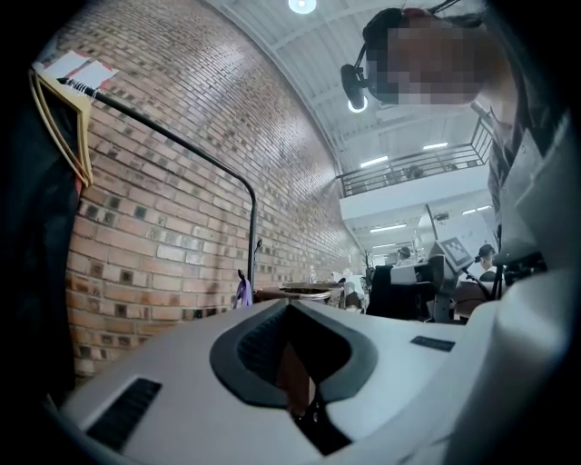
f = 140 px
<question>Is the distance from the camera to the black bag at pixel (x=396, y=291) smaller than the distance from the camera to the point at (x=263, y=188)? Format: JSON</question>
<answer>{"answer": true}</answer>
